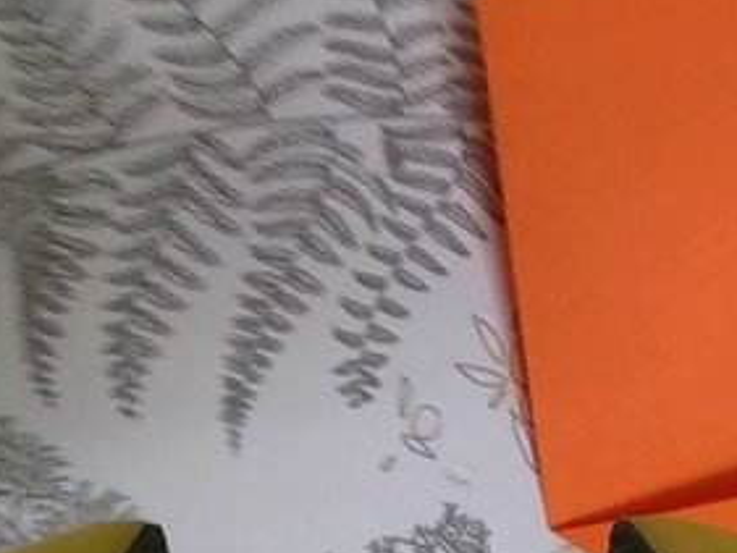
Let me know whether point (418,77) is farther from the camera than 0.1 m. Yes
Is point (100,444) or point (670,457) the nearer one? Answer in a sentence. Point (100,444) sits closer.
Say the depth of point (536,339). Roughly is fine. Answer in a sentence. The depth is 0.19 m.
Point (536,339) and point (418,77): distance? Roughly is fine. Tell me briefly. Roughly 0.05 m.
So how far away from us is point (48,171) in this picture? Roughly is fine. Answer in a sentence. Point (48,171) sits about 0.15 m away.
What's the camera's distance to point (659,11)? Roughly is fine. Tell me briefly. Approximately 0.18 m.
